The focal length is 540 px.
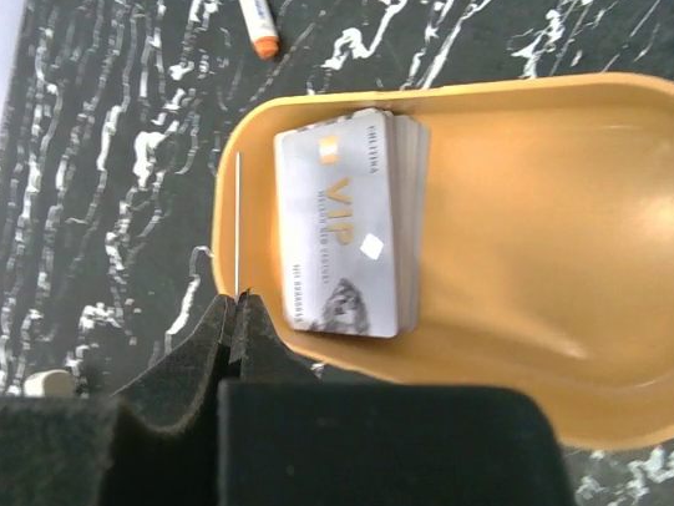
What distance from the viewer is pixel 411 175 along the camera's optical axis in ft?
0.71

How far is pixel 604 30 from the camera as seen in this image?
0.620 feet

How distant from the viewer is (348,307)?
0.22 meters

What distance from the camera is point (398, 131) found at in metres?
0.21

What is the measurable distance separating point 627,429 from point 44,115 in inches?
18.84

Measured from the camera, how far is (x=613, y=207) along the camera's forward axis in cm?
18.5

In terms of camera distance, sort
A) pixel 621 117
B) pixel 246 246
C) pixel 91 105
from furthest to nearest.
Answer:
pixel 91 105, pixel 246 246, pixel 621 117

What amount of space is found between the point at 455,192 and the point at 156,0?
25.1 centimetres

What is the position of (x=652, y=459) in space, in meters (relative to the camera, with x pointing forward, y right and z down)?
(0.187, 0.100, 0.066)

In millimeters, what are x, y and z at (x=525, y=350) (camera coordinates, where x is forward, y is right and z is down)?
(201, 65, 34)

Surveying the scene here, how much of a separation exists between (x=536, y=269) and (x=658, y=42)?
8.0cm

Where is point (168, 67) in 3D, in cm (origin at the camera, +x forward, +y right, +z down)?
(33.4, -10.8, -11.9)

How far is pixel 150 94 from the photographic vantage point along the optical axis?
348 millimetres

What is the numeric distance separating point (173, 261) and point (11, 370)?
312 millimetres

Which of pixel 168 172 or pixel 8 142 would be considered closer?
pixel 168 172

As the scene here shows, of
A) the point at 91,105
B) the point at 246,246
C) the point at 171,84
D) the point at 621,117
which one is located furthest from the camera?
the point at 91,105

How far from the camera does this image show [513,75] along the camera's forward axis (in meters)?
0.21

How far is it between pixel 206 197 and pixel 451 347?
172 millimetres

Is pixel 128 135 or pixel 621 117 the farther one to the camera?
pixel 128 135

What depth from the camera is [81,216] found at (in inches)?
16.24

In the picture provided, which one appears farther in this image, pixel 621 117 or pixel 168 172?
pixel 168 172

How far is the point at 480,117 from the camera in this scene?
0.21 meters

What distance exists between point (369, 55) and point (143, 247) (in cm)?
20.5
